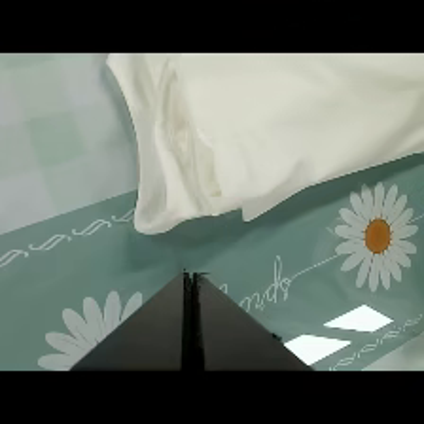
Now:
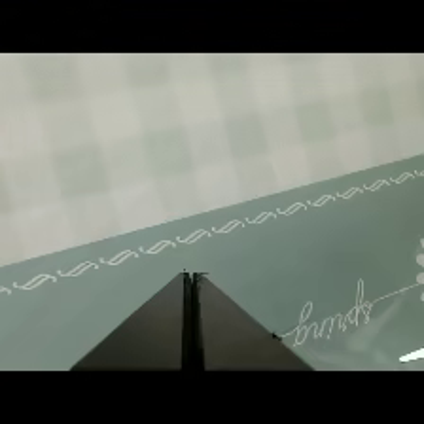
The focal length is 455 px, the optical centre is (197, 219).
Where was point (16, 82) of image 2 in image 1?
out of view
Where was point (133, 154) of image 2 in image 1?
[14, 143]
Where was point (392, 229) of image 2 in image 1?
[308, 203]
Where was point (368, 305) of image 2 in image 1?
[286, 281]
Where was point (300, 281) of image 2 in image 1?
[213, 264]
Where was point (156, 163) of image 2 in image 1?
[42, 152]
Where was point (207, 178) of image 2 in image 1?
[103, 164]
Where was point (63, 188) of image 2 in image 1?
out of view
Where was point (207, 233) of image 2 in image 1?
[107, 223]
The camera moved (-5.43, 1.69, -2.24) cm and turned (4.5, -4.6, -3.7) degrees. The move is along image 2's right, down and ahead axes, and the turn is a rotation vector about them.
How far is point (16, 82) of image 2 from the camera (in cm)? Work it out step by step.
In image 1: out of view, so can't triangulate
Depth ≈ 35.4 cm
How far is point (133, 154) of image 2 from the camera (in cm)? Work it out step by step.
In image 1: (14, 143)
Lens distortion: small
Without the rotation = (14, 143) rotated by (-4.5, 4.6, 3.7) degrees = (61, 171)
Shift in x = 61 − 133 = -72 px
Pixels from centre = 61 − 197 = -136 px
Depth = (focal length × move right − pixels from centre × move ahead) ÷ shift = (455 × (-5.43) − (-136) × (-2.24)) ÷ (-72) = (-2470.65 − 304.64) ÷ (-72) = -2775.29 ÷ (-72) = 38.5 cm
